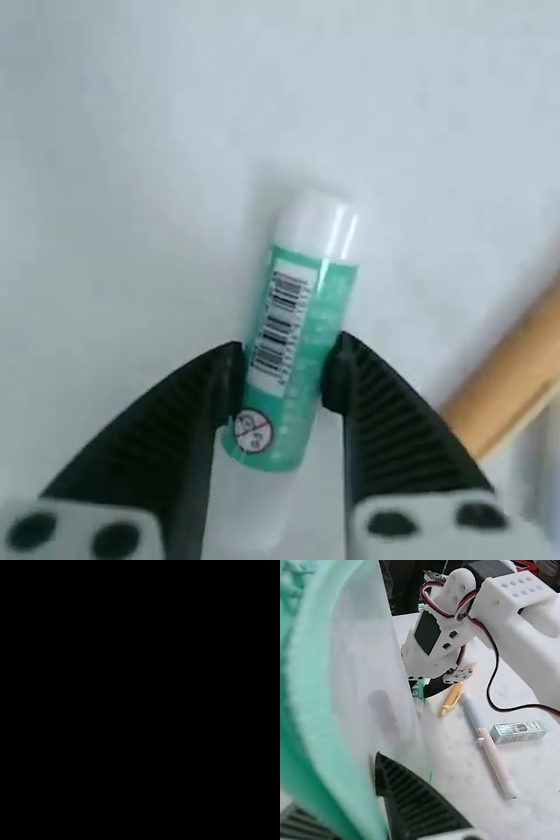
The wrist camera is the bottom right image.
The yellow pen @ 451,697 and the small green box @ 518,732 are 0.086 m apart.
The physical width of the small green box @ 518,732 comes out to 0.020 m.
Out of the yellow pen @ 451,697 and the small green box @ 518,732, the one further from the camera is the yellow pen.
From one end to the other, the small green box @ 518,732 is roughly 0.061 m.
